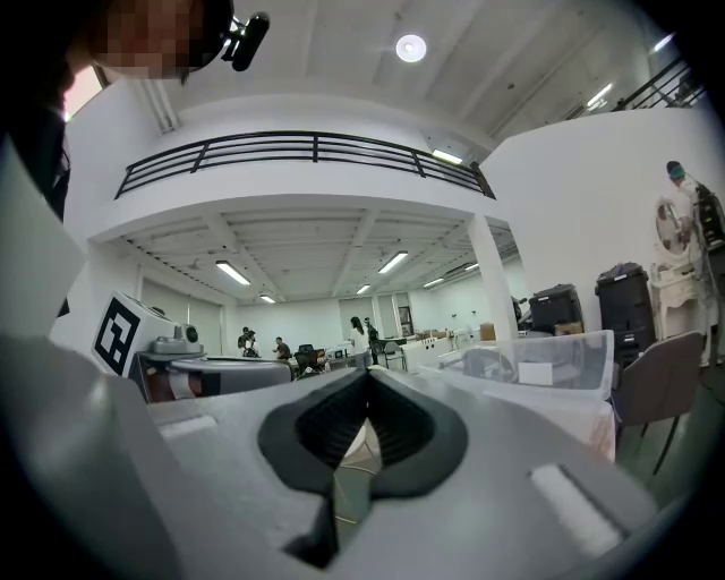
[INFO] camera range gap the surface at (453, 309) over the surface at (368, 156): 3.45 m
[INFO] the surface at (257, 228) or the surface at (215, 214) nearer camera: The surface at (215, 214)
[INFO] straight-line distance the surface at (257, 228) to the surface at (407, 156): 2.54 m
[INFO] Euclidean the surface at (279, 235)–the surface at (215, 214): 0.98 m
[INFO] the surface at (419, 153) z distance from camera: 2.44 m
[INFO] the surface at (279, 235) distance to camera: 2.41 m
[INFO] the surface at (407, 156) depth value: 2.33 m
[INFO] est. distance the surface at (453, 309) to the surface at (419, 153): 4.84 m
